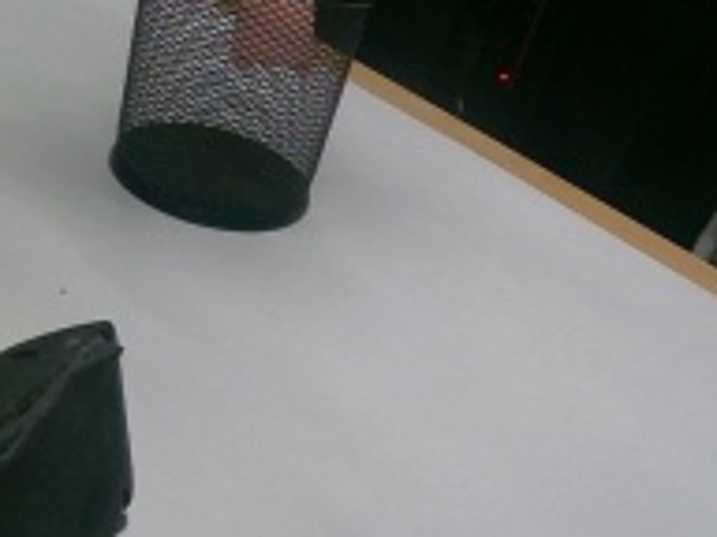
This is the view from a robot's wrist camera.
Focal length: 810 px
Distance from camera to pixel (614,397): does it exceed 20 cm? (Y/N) Y
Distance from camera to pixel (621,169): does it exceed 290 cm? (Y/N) N
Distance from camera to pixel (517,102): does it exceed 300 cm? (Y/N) N
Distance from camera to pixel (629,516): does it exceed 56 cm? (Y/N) N
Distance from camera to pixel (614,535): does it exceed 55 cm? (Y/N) N
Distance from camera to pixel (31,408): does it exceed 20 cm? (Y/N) N
